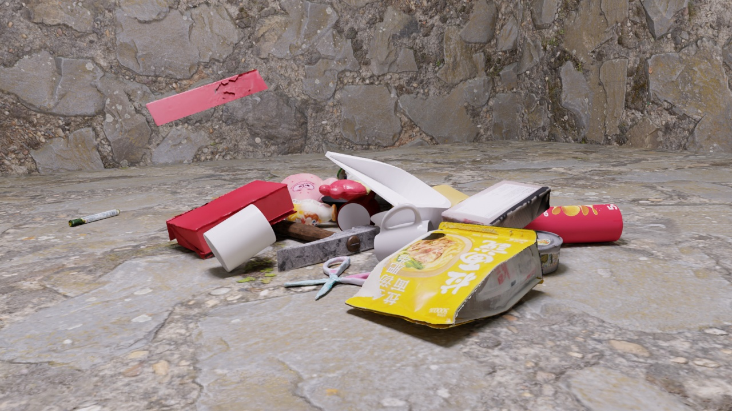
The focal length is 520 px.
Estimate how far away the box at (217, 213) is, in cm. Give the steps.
Endpoints: (169, 239), (287, 187)
Actual size ≈ 27.1 cm
Size in the image = √((287 − 169)² + (239 − 187)²) = 129 px
Distance = focal length × actual size / size in the image = 520 × 27.1 / 129 = 109.2 cm
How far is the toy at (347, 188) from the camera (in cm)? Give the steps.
Endpoints: (320, 185), (368, 193)
Actual size ≈ 10.5 cm
Size in the image = √((368 − 320)² + (193 − 185)²) = 49 px
Distance = focal length × actual size / size in the image = 520 × 10.5 / 49 = 111.4 cm
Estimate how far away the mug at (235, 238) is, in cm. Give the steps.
Endpoints: (213, 254), (267, 220)
Actual size ≈ 10.6 cm
Size in the image = √((267 − 213)² + (254 − 220)²) = 64 px
Distance = focal length × actual size / size in the image = 520 × 10.6 / 64 = 86.1 cm
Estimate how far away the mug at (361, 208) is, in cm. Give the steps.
Endpoints: (337, 222), (379, 204)
Actual size ≈ 9.3 cm
Size in the image = √((379 − 337)² + (222 − 204)²) = 46 px
Distance = focal length × actual size / size in the image = 520 × 9.3 / 46 = 105.1 cm
